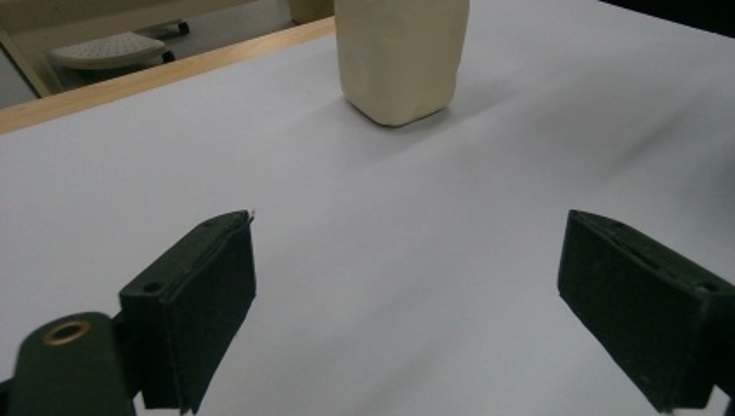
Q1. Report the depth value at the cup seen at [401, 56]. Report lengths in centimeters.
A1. Roughly 25.9 cm from the viewpoint.

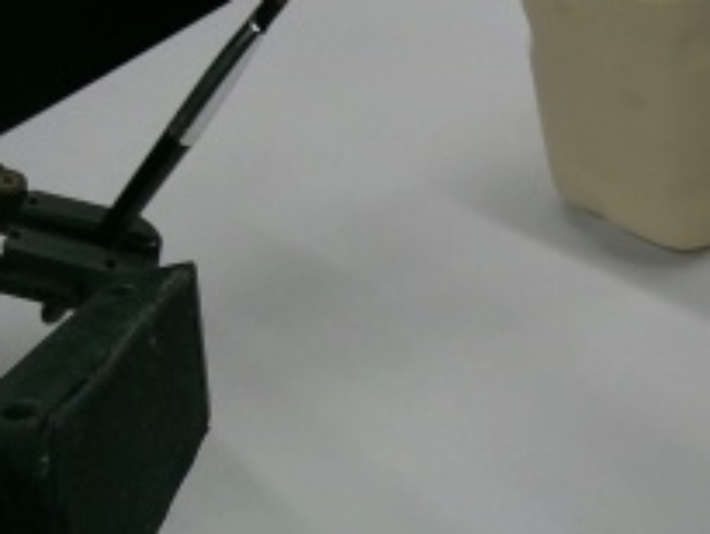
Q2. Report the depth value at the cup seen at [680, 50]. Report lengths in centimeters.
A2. Roughly 20.9 cm from the viewpoint.

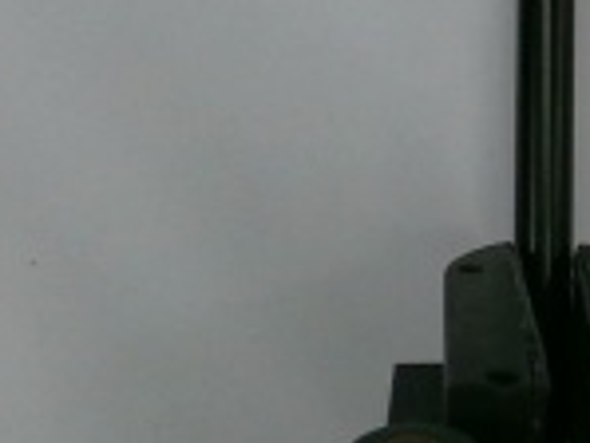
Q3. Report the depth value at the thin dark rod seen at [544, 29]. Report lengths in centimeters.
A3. Roughly 9.0 cm from the viewpoint.

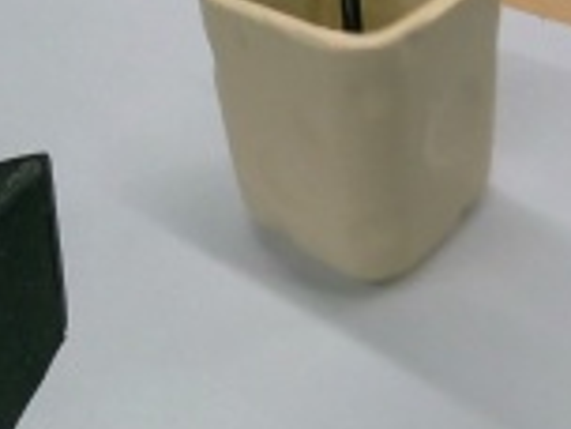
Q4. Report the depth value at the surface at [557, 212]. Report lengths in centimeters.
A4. Roughly 31.5 cm from the viewpoint.

